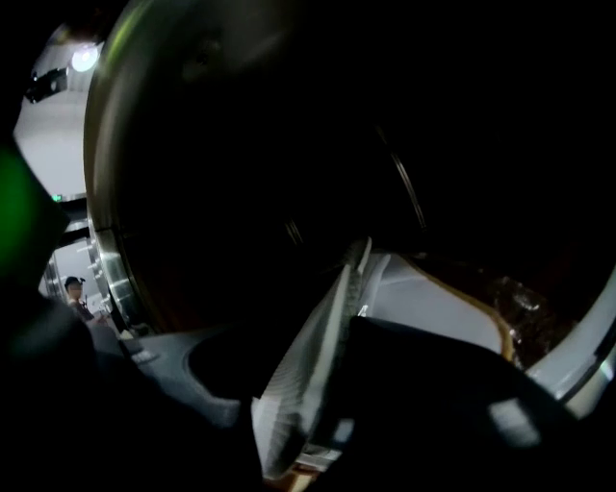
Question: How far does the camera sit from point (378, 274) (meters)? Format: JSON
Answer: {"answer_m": 0.149}

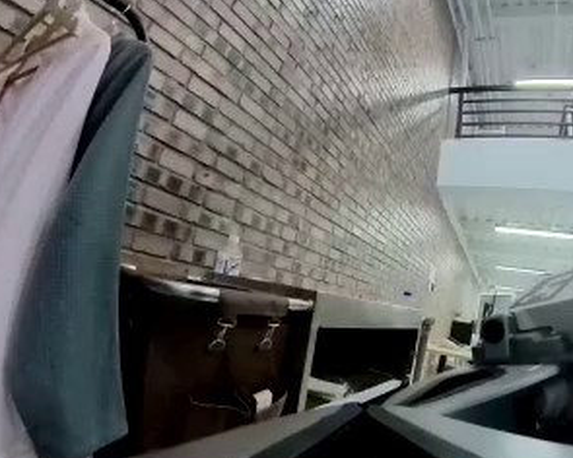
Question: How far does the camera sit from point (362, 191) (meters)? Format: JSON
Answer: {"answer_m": 1.708}

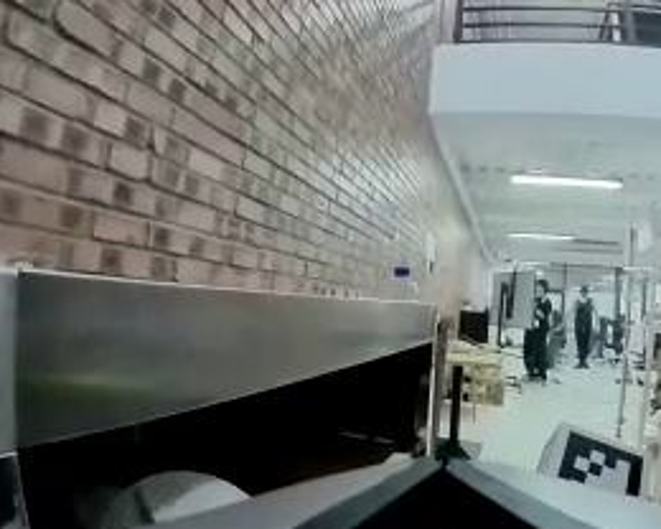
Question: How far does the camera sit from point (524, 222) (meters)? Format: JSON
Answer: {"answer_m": 4.405}

